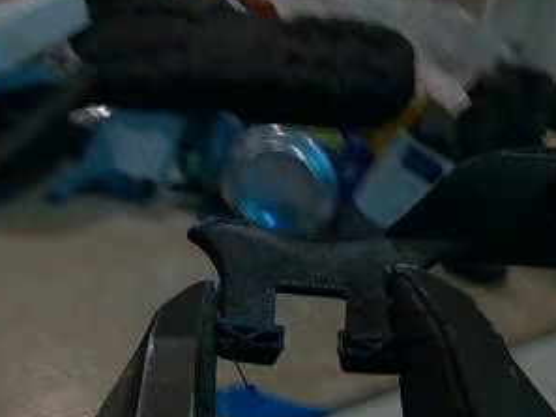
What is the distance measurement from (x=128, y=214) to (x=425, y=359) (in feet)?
1.15

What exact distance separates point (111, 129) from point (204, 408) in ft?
1.17

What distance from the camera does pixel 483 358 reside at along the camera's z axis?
84 millimetres

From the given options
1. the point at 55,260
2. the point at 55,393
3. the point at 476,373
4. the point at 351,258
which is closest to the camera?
the point at 476,373

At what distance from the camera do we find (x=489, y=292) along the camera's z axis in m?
0.46

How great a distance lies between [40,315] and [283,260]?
0.24 metres

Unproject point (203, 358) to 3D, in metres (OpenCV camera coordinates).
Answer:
(-0.008, 0.017, 0.085)

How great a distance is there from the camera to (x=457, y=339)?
87 mm

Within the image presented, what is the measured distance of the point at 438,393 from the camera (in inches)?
3.30

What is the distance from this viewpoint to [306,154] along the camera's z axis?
408 millimetres

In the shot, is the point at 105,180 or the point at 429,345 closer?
the point at 429,345

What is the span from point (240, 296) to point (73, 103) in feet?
1.01

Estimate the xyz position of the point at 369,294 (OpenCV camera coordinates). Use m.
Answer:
(0.014, 0.013, 0.115)

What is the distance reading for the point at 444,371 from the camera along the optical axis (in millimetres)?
84

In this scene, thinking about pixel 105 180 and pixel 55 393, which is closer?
pixel 55 393

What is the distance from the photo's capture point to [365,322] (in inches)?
4.34

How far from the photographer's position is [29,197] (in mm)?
423
